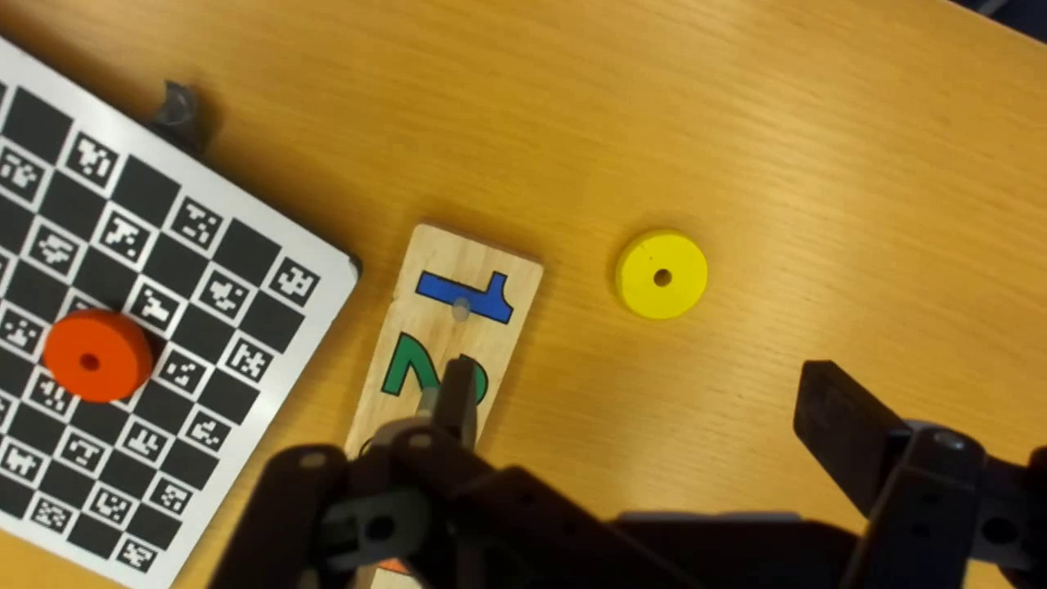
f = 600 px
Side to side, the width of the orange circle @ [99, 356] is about 4 centimetres.
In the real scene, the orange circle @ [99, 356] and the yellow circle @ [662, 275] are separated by 22 centimetres, point to point.
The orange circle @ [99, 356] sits 23 centimetres from the camera.
